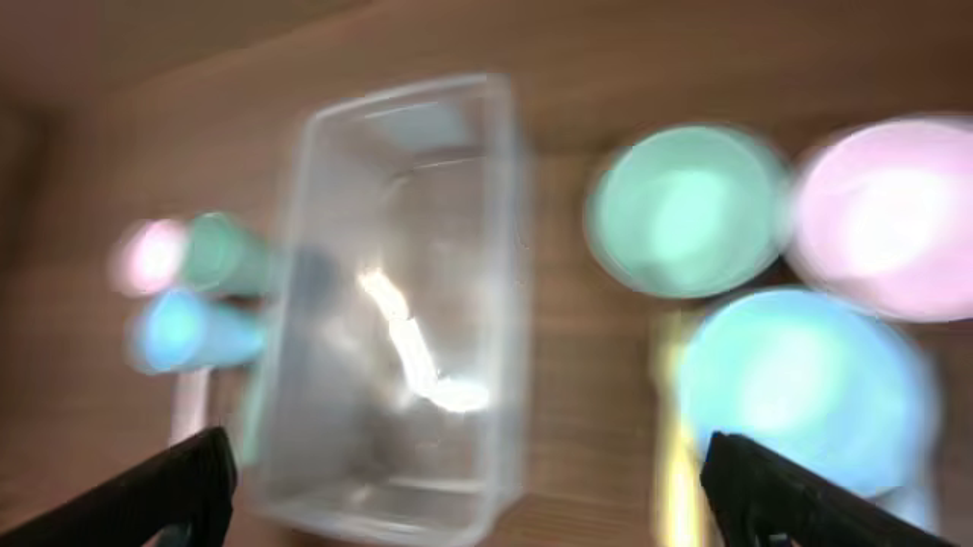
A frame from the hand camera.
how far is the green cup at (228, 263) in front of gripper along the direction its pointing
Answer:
Looks like 33.2 centimeters.
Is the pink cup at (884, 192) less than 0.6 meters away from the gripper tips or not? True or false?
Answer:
true
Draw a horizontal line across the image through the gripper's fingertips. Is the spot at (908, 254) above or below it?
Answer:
The spot at (908, 254) appears above the gripper's fingertips in the image.
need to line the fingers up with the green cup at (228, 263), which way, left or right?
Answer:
Left, I think.
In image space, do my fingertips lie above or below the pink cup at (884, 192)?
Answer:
The fingertips appear below the pink cup at (884, 192) in the camera image.
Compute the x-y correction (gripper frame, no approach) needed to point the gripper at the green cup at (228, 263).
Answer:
The gripper should go 23.1 centimeters left and 10.6 centimeters down.
